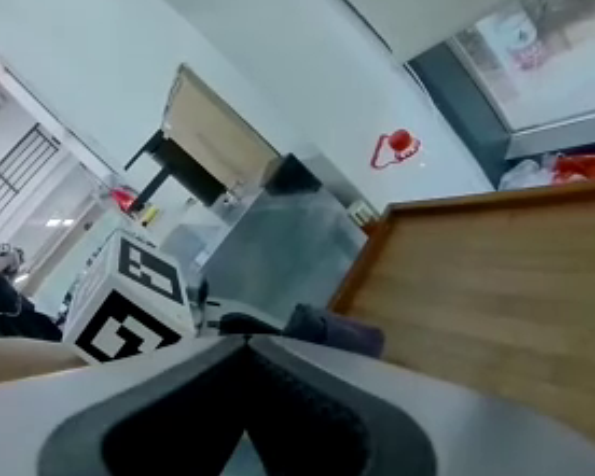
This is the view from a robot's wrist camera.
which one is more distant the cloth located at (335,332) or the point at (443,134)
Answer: the point at (443,134)
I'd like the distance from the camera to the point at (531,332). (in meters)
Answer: 0.211 m
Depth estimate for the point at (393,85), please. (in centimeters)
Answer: 50.8 cm
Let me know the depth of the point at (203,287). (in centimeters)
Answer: 26.0 cm
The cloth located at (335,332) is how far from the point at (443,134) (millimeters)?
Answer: 475 mm
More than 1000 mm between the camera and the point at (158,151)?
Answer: no
